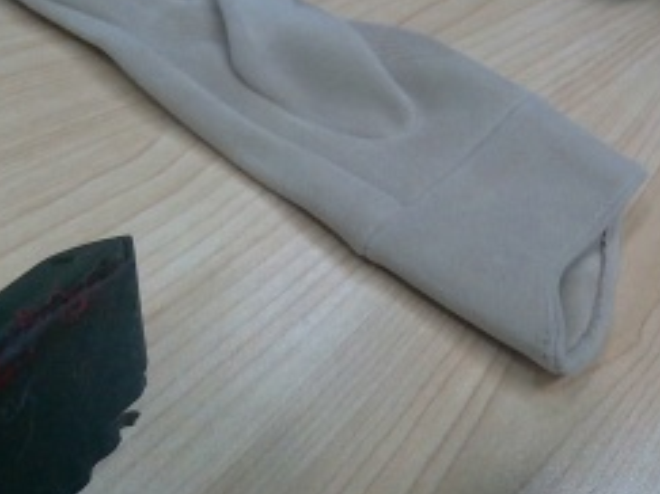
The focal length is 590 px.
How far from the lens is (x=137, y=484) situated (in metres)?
0.12

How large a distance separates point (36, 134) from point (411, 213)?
11.4 cm

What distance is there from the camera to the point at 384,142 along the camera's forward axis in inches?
7.53

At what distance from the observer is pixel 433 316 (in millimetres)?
149

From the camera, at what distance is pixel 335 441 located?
0.412 ft

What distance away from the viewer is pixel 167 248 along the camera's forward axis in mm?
156

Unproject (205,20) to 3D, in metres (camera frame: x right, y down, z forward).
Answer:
(-0.046, -0.084, 0.220)

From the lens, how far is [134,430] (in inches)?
4.88

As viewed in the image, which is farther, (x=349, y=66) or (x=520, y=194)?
(x=349, y=66)

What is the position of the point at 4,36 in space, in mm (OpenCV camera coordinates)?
(-113, -74, 211)

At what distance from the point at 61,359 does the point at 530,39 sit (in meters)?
0.23

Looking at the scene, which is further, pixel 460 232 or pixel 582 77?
pixel 582 77

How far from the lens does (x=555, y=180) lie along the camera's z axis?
0.19m

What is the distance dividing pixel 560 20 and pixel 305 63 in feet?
0.44

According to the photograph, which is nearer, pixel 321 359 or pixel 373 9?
pixel 321 359

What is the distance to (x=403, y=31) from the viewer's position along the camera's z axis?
0.738 ft

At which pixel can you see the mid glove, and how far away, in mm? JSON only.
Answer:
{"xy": [359, 123], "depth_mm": 196}

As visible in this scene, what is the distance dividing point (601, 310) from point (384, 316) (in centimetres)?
5.8
